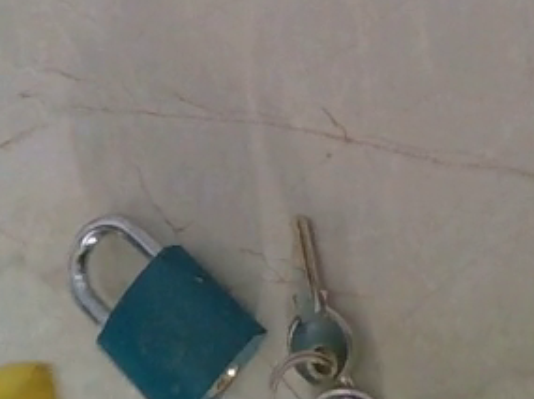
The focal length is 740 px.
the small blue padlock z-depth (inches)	5
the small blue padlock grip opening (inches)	1
